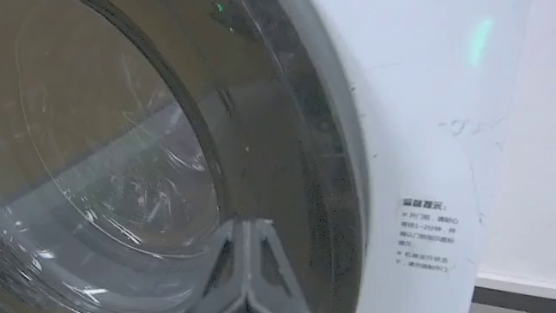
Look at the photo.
does the point at column 452, row 302 exceed 5.8 in in distance from the camera
Write 1 for yes and 0 for no.
Answer: 1
Judging by depth only, is the point at column 424, row 297 nearer to the viewer than the point at column 300, row 88? Write 1 for yes and 0 for no.
Answer: 0
how far away is the point at column 245, row 131 from the camera in this shot
Roughly is fine.
Answer: ~9 in
Say the depth of the point at column 420, row 177. Roughly is fine.
Answer: ~9 in
Say whether the point at column 377, row 74 is located less than 5 in from the camera that shot this. Write 1 for yes and 0 for no.
Answer: 0
Kindly provide the distance between the point at column 377, row 74 and the point at column 300, row 88. Roughly is fine.
Answer: ~2 in
Give an estimate of the distance between the point at column 542, row 51 and the point at column 424, row 297. Roughly is fine.
Answer: ~21 in
How far do you reckon the point at column 420, row 177 is from the point at column 245, row 131? Roughly is fine.
Answer: ~4 in
